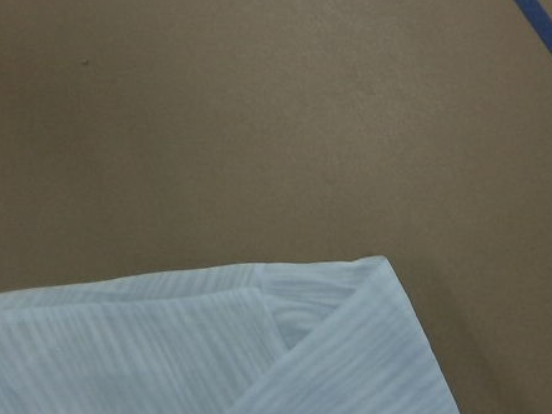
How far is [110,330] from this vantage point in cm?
26.7

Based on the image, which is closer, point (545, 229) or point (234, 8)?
point (545, 229)

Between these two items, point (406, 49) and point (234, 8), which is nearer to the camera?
point (406, 49)

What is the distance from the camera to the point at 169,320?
26.4cm

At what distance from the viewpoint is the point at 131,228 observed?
0.28 meters

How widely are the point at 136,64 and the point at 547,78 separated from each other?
0.679 feet

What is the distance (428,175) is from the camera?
0.26m

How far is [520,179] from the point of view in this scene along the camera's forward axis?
254 mm

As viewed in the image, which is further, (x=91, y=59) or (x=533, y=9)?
(x=91, y=59)

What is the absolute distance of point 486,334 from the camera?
241mm

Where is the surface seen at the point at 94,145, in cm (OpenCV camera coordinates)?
(-9.1, -3.1, 29.7)

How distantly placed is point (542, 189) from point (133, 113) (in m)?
0.20

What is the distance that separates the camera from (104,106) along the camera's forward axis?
302 millimetres

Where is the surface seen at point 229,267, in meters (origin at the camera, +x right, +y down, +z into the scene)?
(-0.021, 0.027, 0.264)

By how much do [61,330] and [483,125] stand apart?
0.21m

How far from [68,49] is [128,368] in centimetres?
17.1

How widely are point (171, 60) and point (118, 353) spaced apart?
0.480ft

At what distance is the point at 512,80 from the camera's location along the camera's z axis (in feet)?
0.88

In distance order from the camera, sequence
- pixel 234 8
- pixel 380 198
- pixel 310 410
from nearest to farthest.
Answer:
1. pixel 310 410
2. pixel 380 198
3. pixel 234 8

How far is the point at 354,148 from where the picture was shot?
27.2cm

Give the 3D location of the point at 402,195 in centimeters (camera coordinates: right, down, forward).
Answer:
(5.8, -0.5, 26.2)

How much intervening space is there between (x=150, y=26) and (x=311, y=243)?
148mm

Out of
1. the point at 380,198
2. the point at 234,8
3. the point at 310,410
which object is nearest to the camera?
the point at 310,410
